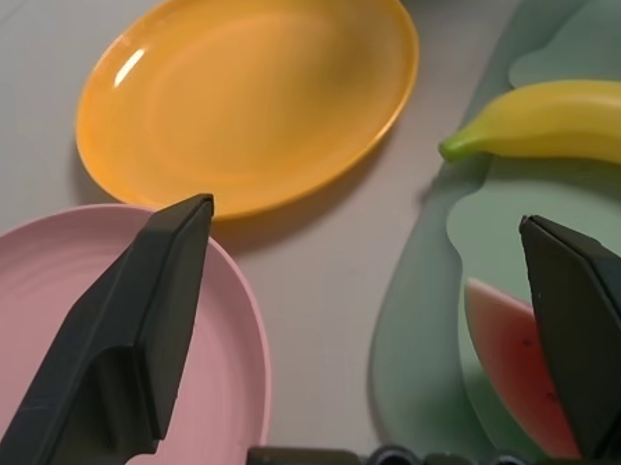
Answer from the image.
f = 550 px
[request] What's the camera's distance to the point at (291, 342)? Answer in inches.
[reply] 9.7 inches
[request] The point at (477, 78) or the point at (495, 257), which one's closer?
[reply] The point at (495, 257)
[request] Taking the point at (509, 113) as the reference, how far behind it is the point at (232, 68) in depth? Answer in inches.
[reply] 4.3 inches
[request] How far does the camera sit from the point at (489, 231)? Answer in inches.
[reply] 9.6 inches
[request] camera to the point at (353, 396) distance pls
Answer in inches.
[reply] 9.0 inches
